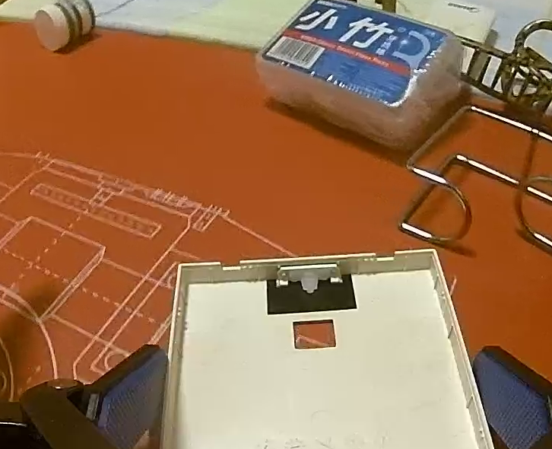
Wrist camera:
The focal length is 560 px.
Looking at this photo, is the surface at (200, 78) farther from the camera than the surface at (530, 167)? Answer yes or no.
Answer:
yes
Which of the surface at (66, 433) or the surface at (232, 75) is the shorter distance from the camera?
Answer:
the surface at (66, 433)
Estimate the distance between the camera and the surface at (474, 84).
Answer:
0.267m
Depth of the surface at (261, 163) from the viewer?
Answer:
0.243m
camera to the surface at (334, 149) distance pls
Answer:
0.247m
